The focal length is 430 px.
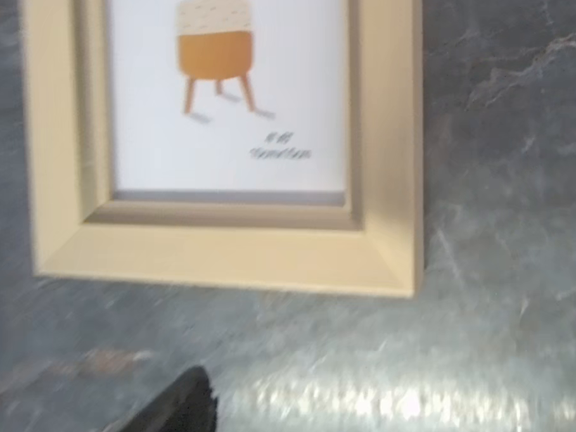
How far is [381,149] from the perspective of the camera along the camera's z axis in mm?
133

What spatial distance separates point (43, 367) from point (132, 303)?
2.12 inches

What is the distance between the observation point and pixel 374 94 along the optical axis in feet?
0.43

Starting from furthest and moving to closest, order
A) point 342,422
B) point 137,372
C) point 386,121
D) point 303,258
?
point 137,372, point 342,422, point 303,258, point 386,121

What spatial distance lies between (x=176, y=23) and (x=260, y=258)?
88 mm

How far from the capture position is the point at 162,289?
0.648 feet

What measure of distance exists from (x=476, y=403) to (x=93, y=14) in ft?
0.63

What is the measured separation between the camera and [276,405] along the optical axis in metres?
0.18

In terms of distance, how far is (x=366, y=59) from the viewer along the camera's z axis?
0.428 feet

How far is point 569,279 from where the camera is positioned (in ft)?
0.42

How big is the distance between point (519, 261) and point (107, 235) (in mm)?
150

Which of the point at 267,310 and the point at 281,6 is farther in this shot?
the point at 267,310

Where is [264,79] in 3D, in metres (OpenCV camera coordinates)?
(-0.008, -0.047, 0.158)

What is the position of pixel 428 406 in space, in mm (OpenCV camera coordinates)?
(53, 65, 158)

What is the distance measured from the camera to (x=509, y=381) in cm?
14.4

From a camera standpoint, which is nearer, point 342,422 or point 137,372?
point 342,422

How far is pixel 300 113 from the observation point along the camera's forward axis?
6.13 inches

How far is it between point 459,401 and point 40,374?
0.597 feet

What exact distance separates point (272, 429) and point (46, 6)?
17.3 cm

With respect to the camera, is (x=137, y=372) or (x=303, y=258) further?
(x=137, y=372)

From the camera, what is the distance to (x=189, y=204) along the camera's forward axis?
0.18 meters

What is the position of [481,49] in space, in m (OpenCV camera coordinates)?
(0.065, -0.052, 0.129)

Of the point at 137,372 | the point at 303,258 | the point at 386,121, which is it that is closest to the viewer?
the point at 386,121
